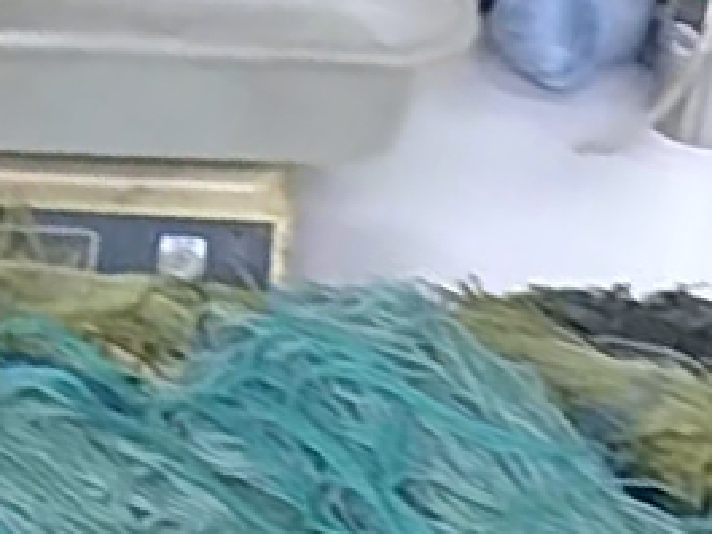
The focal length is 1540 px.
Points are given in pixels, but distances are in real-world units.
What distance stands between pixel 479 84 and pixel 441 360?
41.0cm

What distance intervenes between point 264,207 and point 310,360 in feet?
0.635

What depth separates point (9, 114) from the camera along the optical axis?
64.1cm

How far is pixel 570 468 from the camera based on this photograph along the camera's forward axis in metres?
0.486

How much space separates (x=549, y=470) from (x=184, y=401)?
0.124m

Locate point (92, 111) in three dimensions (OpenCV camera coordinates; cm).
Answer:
(-11.0, -6.5, 64.4)

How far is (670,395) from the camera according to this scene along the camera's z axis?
546mm

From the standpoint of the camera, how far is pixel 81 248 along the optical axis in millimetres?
655

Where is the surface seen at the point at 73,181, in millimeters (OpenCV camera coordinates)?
(-125, -38, 679)

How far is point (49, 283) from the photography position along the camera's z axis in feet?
2.023

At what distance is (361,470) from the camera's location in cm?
47.0

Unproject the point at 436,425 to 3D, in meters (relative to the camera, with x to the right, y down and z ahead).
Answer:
(0.025, 0.050, 0.483)

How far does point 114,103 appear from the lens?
2.116 feet

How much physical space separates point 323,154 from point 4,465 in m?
0.244

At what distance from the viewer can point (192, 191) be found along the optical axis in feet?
2.242

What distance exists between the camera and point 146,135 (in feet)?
2.160

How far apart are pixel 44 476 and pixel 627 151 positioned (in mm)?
468
